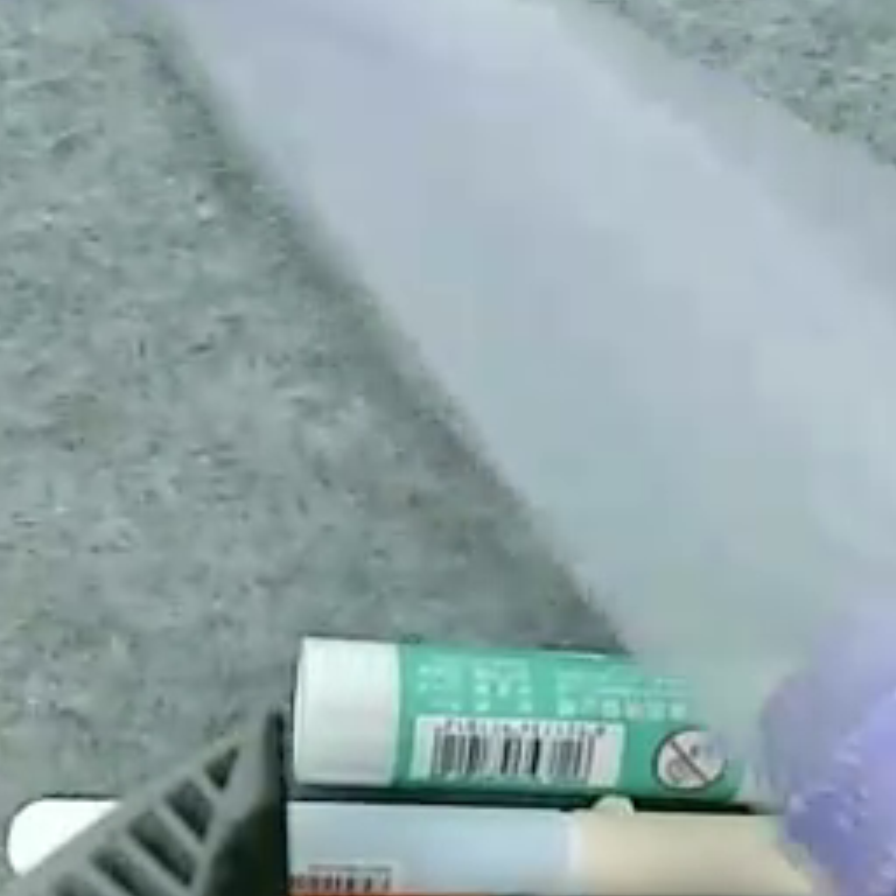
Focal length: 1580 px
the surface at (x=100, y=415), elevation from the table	0 millimeters
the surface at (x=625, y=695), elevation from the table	15 millimeters
